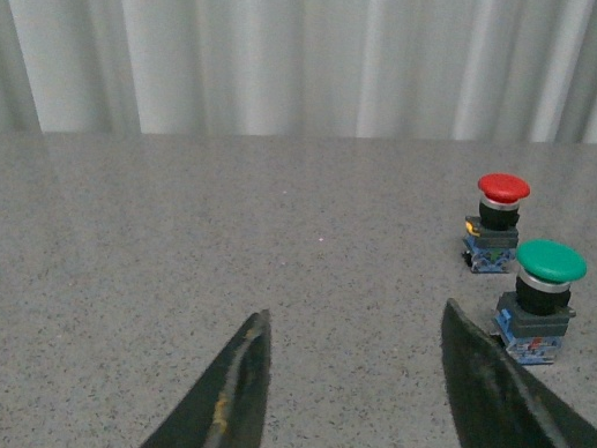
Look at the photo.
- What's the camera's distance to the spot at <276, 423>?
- 25.2 centimeters from the camera.
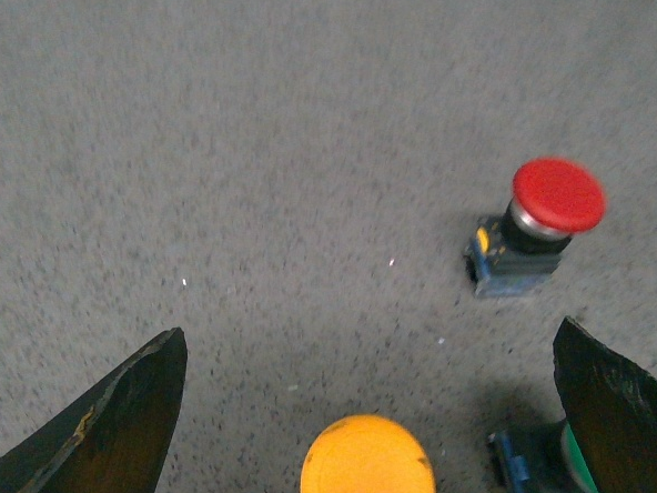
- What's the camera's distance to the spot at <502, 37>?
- 38.3 centimeters from the camera.
